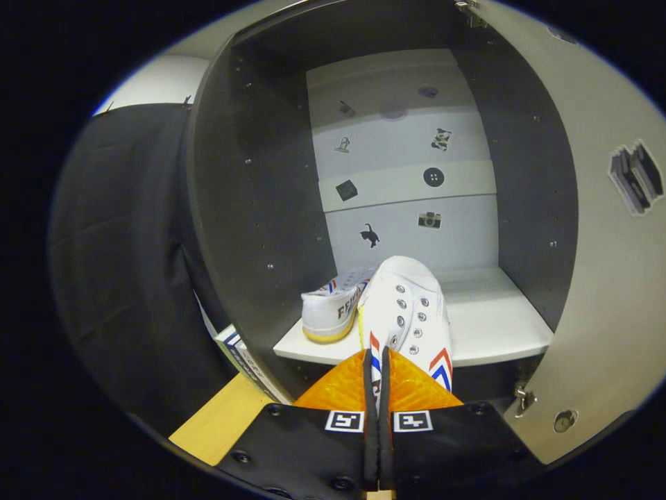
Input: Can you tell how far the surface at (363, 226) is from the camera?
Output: 0.442 m, roughly.
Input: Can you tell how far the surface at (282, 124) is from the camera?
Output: 0.335 m, roughly.
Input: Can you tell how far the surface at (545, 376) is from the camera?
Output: 0.114 m, roughly.
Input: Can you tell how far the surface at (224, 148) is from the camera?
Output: 0.225 m, roughly.
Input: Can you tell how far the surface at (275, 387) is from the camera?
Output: 0.252 m, roughly.
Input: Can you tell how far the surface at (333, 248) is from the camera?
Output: 0.482 m, roughly.
